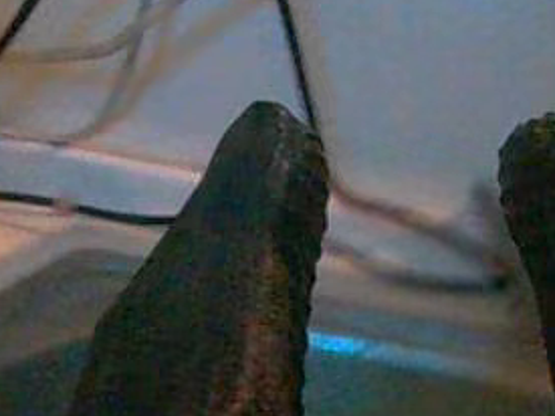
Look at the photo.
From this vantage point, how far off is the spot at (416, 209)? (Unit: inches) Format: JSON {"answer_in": 19.3}
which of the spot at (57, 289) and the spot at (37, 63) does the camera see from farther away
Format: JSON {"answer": "spot at (37, 63)"}
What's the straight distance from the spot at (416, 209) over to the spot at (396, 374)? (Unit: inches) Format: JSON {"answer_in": 4.2}
